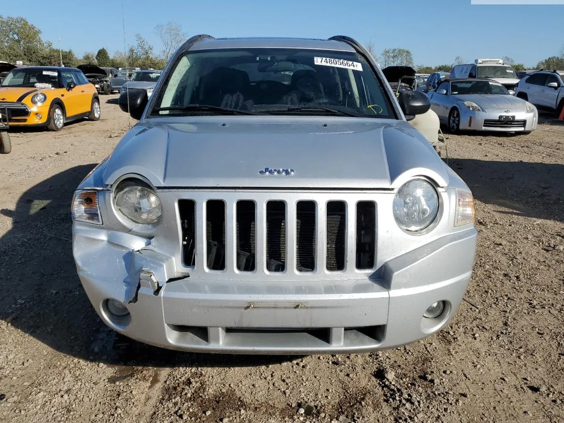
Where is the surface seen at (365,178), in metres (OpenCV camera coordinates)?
(0.39, -0.15, 2.22)

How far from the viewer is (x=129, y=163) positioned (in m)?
2.32

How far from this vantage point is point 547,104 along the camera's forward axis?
57.8 ft

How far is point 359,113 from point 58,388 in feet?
8.04

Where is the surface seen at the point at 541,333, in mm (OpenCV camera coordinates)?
(1659, 777, 3082)

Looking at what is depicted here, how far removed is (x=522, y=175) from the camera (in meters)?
7.56

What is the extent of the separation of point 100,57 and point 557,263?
2739 inches

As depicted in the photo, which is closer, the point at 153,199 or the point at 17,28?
the point at 153,199

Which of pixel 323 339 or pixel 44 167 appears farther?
pixel 44 167

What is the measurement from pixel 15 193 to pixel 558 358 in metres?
6.30

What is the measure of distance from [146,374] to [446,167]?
6.41ft

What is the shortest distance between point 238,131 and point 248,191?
0.62 m

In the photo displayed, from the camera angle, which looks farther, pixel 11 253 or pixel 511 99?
pixel 511 99

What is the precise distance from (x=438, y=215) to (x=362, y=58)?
1914 mm

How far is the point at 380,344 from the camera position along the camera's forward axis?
7.35 feet

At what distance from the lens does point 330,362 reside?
9.10ft

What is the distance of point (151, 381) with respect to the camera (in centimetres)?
255

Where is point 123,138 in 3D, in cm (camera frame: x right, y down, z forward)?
(-93, -43, 280)

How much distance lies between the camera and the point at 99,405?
236cm

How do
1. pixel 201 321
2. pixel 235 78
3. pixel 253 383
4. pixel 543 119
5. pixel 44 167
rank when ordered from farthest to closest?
1. pixel 543 119
2. pixel 44 167
3. pixel 235 78
4. pixel 253 383
5. pixel 201 321

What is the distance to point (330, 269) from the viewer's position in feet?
7.48

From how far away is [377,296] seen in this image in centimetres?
213

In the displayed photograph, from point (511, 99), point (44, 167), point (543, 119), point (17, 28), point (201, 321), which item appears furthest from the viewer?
point (17, 28)
